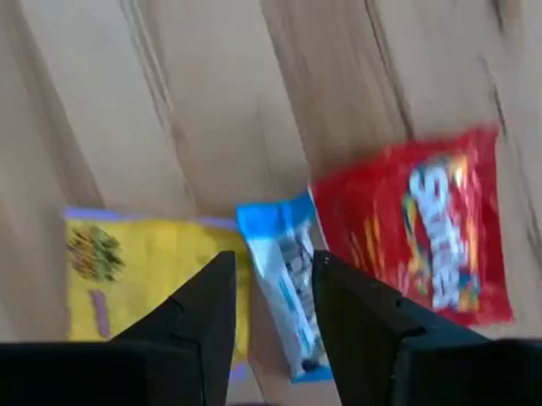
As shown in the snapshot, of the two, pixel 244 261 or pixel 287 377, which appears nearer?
pixel 244 261

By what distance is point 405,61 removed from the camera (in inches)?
5.48

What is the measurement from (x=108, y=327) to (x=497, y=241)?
0.525ft

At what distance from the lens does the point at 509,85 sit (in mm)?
141

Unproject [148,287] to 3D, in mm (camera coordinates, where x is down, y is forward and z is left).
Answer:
(35, 147, 50)

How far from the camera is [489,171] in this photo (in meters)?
0.143

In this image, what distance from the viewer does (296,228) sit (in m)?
0.139

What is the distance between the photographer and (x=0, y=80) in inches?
5.52

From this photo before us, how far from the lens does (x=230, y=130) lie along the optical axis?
0.475 feet

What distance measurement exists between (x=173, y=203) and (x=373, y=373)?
0.352 feet

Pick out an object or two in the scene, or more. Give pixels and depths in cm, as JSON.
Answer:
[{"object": "red packet", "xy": [418, 238], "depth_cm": 14.2}, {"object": "yellow packet", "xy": [137, 271], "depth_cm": 14.6}]

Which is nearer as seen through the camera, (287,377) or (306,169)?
(306,169)

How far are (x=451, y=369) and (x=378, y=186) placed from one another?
0.097m

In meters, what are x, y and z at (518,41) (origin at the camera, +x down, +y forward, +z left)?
(-0.058, 0.138, -0.089)

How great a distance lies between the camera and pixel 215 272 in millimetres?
87

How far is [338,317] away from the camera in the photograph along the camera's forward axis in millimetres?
85

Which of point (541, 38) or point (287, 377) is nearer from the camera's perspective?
point (541, 38)

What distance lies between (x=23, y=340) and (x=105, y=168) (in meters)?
0.098
